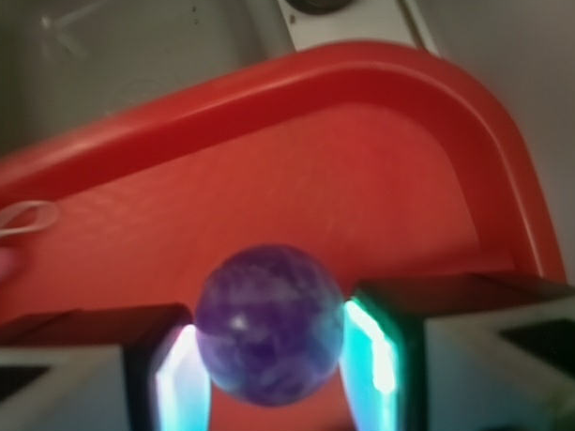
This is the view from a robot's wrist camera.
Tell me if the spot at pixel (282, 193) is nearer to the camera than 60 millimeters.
no
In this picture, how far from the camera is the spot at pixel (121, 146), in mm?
around 94 millimeters
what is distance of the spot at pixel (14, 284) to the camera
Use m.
around 0.11 meters
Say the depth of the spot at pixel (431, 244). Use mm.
around 105 millimeters
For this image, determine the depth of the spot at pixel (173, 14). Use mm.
around 120 millimeters
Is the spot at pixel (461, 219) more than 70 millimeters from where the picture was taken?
yes
